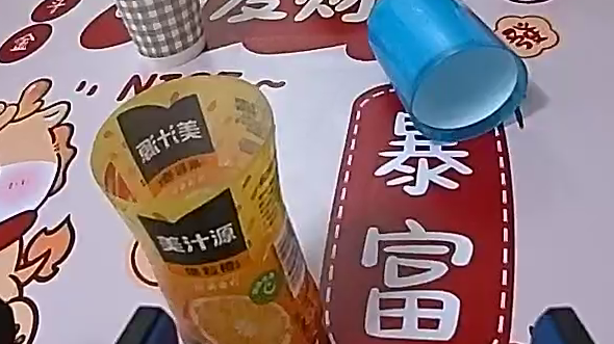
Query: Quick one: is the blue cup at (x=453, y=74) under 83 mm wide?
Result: Yes.
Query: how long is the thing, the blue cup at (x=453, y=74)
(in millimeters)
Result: Around 109 mm.
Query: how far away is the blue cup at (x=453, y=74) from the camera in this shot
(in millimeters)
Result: Around 345 mm.
